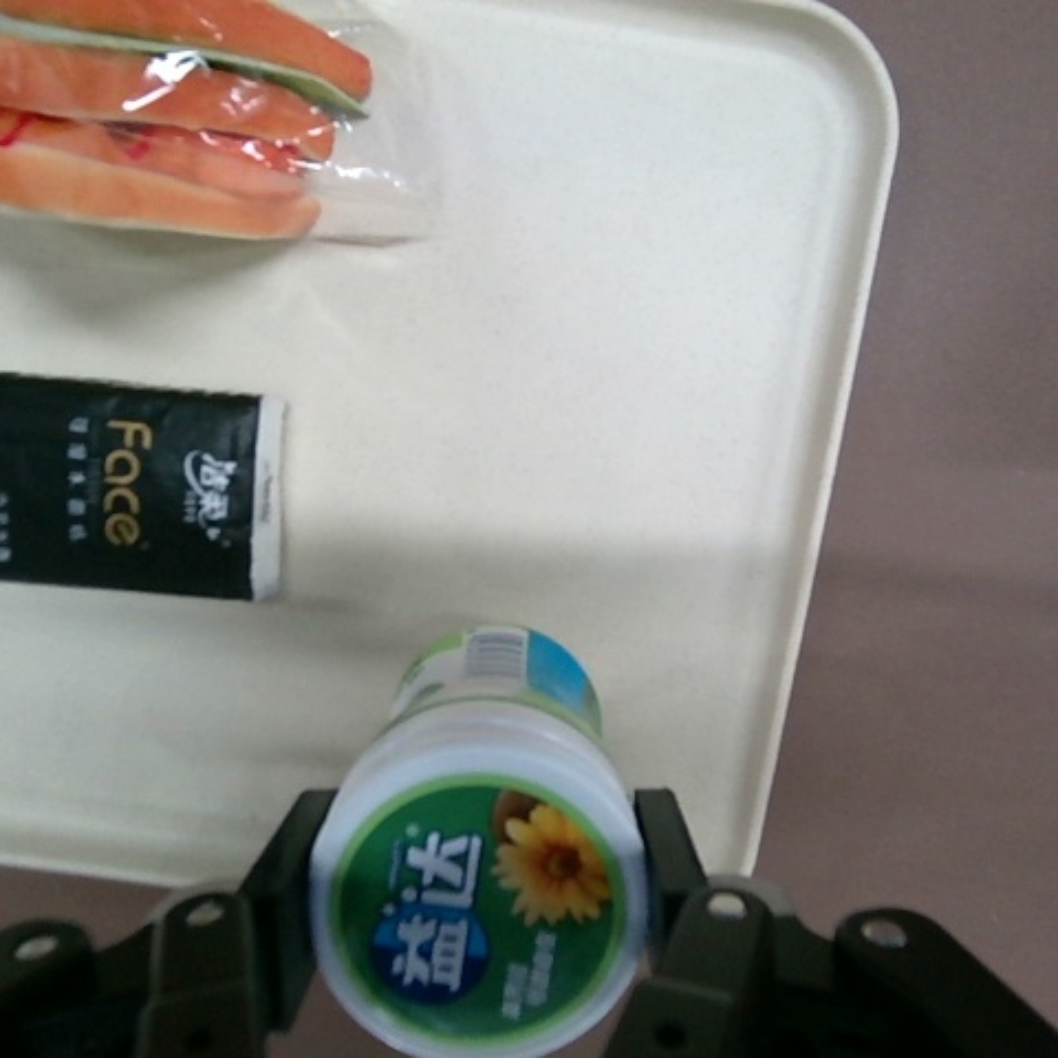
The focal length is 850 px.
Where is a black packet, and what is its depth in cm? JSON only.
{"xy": [133, 486], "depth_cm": 21.2}
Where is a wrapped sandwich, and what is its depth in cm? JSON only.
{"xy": [142, 111], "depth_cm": 16.5}
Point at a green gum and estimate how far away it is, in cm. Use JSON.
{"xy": [481, 889], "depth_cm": 13.1}
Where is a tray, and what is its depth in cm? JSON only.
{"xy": [717, 331], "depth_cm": 23.7}
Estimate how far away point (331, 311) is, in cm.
23.5
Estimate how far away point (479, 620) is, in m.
0.248
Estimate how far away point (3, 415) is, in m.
0.210
